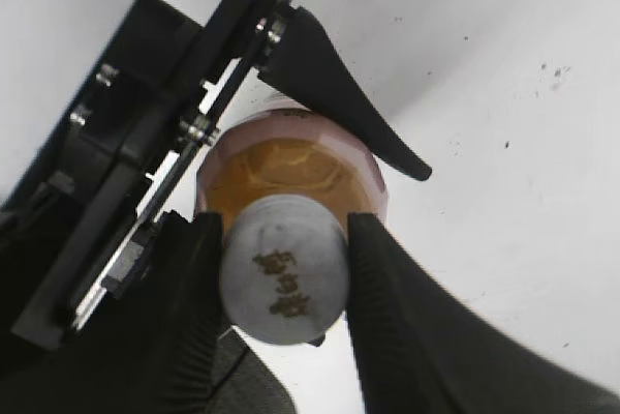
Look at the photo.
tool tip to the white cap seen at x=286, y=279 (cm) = 1.8
